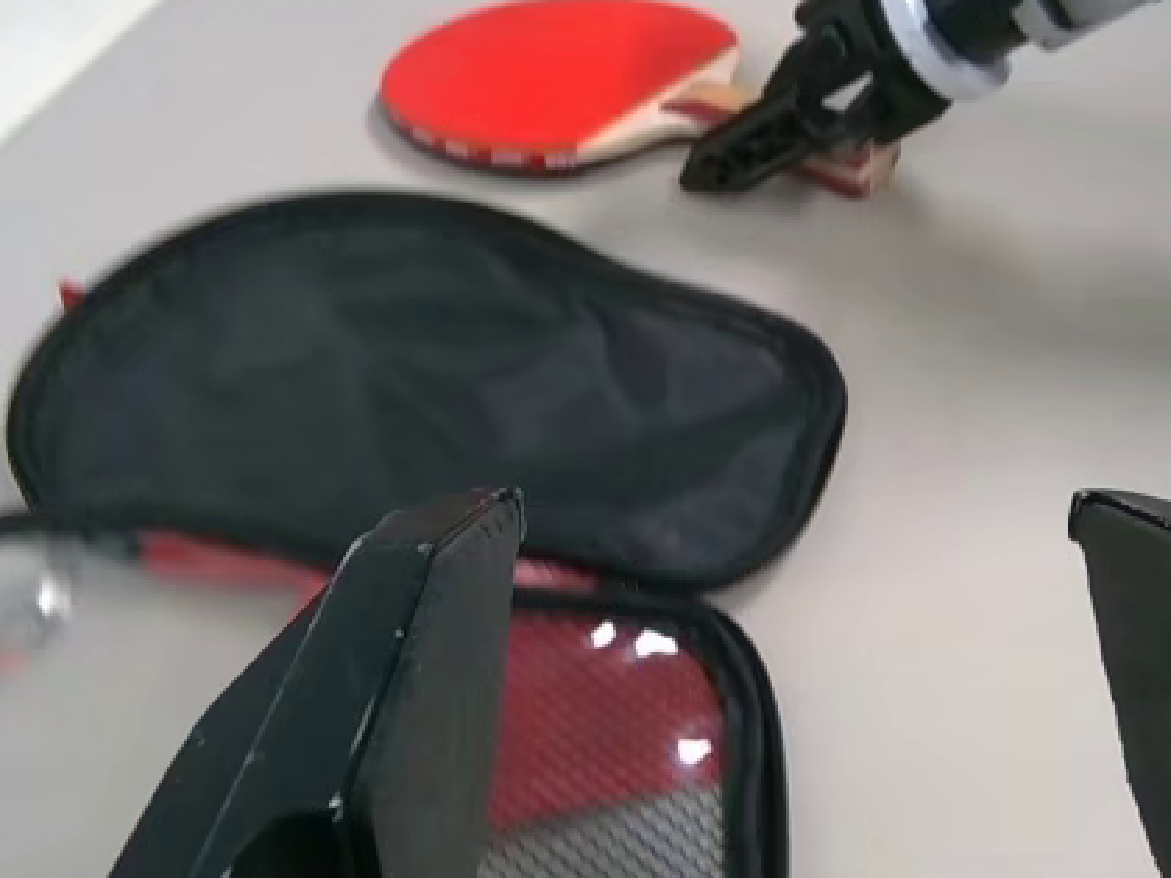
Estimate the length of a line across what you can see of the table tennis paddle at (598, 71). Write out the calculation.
Real span ~ 15.5 cm
Opposite edges: (393, 123), (734, 38)
Apparent span = sqrt((734 - 393)**2 + (123 - 38)**2) = 351 px
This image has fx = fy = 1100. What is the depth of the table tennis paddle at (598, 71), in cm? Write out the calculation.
Distance = focal length * real span / apparent span = 1100 * 15.5 / 351 = 48.6 cm
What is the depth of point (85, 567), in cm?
32.1
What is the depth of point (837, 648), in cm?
27.5
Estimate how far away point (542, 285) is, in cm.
37.6
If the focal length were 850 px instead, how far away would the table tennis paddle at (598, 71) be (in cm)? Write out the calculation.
Distance = focal length * real span / apparent span = 850 * 15.5 / 351 = 37.5 cm
